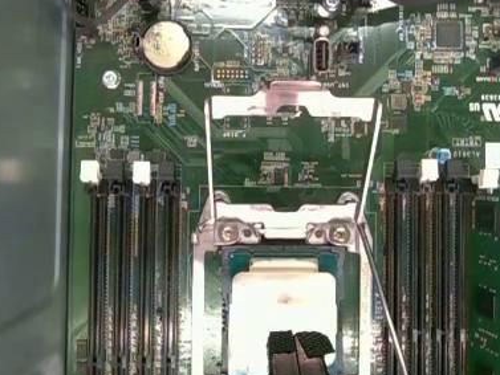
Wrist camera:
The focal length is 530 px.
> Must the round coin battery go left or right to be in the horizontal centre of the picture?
right
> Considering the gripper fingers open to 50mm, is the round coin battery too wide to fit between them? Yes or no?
no
